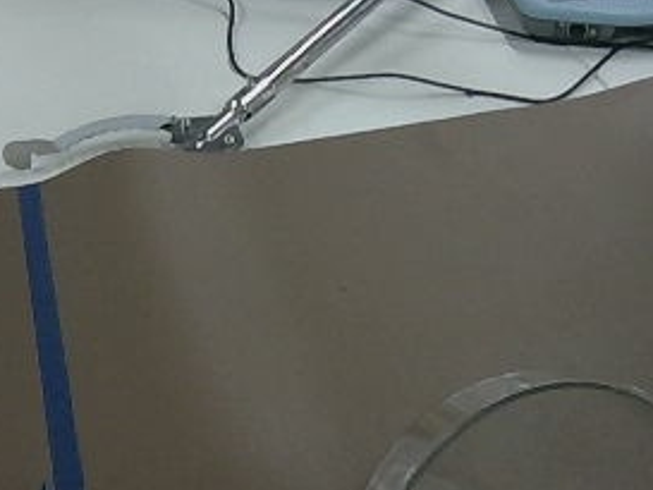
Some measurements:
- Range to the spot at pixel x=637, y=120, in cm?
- 56.6 centimetres
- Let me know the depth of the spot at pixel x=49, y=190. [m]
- 0.522 metres
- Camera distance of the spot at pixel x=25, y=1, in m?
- 0.907 metres
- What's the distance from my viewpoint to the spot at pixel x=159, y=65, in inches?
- 32.4 inches
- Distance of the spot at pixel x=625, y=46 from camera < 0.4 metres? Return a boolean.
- false
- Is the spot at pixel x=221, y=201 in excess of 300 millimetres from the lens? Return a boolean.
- true
